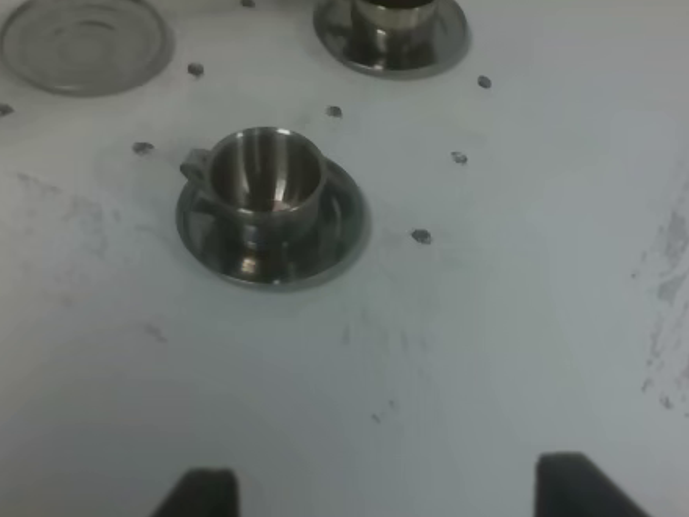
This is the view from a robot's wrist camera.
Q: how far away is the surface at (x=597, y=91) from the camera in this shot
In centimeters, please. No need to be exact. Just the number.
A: 57
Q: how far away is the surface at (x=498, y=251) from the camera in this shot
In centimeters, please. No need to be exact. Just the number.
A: 48
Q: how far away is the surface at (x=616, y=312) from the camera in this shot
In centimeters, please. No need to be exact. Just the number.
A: 46
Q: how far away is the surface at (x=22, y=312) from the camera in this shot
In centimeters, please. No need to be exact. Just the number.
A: 44
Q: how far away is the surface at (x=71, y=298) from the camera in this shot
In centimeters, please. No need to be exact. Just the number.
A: 44
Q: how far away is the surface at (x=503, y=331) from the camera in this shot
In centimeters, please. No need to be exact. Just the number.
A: 45
